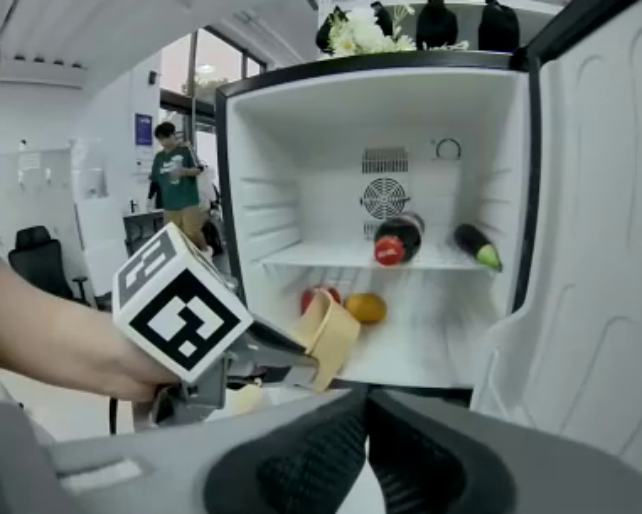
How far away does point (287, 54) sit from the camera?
16.141 feet

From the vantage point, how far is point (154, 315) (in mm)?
147

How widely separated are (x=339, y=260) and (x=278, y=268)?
5.44 inches

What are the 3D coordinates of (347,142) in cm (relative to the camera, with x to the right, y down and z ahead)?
(4.8, -22.6, 47.7)

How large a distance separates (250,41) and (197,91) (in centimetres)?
160.0

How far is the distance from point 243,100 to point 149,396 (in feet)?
1.153

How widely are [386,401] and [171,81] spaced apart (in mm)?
4906

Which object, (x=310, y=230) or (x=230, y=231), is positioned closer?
(x=230, y=231)

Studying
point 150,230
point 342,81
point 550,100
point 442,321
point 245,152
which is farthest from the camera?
point 150,230

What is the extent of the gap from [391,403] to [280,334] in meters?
0.204

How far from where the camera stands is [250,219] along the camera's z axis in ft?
1.279

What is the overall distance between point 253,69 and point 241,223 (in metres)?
6.235

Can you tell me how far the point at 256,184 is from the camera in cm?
39.7

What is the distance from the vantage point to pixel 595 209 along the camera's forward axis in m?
0.115

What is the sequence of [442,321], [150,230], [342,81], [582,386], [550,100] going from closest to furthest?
[582,386], [550,100], [342,81], [442,321], [150,230]

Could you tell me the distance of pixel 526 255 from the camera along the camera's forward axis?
0.736 ft

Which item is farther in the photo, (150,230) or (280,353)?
(150,230)

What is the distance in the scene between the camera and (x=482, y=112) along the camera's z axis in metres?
0.309

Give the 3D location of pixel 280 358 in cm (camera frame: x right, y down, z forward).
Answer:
(-3.9, 9.2, 22.7)

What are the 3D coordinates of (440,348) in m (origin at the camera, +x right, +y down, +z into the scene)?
(0.211, 0.165, 0.407)

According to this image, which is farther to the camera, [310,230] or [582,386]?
[310,230]

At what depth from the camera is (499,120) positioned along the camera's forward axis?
0.865ft

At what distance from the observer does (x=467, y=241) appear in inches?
13.85
